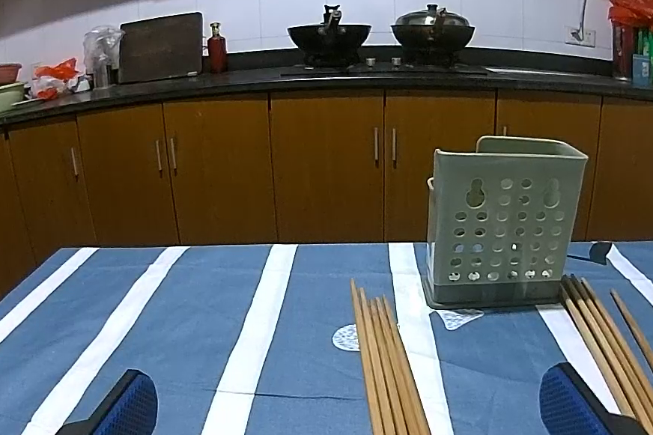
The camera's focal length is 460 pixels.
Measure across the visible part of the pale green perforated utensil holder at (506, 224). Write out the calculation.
True size ~ 15.8 cm
Opposite edges: (504, 306), (509, 136)
Size in the image = sqrt((509 - 504)**2 + (306 - 136)**2) = 170 px
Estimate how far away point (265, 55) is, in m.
1.941
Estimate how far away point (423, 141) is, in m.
1.523
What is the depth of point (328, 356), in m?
0.350
